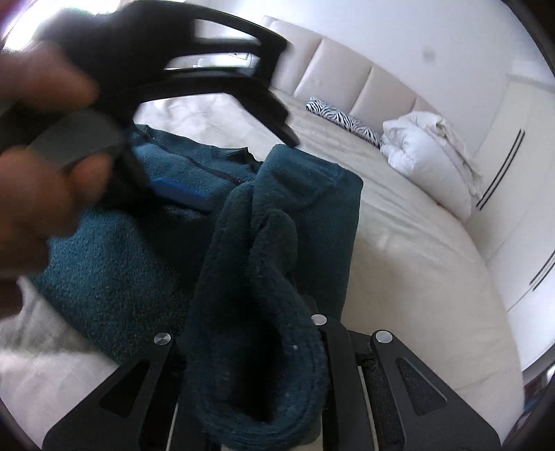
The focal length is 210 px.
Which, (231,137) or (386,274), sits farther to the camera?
(231,137)

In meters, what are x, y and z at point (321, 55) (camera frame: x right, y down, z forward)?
(0.387, -1.373, 1.295)

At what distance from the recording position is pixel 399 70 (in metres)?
1.23

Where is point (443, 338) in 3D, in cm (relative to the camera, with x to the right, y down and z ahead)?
(26.1, 17.1, 22.0)

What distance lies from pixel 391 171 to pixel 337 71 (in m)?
1.10

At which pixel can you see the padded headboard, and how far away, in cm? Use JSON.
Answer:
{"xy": [347, 76], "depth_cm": 135.4}

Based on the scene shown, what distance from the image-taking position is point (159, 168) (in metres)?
0.20

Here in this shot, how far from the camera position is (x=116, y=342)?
8.2cm

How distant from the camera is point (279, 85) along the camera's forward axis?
1.51 metres

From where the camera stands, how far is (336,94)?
57.41 inches

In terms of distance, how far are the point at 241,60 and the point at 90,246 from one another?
2125 millimetres

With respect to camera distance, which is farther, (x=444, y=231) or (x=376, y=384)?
(x=444, y=231)

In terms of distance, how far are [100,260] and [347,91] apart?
1.87 meters

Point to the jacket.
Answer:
(121, 278)

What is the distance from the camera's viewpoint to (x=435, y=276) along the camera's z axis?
13.50 inches

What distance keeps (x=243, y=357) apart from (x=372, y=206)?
1.444 ft

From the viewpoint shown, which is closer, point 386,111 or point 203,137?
point 203,137

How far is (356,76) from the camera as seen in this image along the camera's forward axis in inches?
52.53

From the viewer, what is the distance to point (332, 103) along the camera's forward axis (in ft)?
4.92

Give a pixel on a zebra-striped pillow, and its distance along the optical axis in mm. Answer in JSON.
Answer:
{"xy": [343, 120], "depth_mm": 1283}

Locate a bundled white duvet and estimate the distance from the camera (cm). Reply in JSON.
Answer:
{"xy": [427, 146], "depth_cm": 86.2}
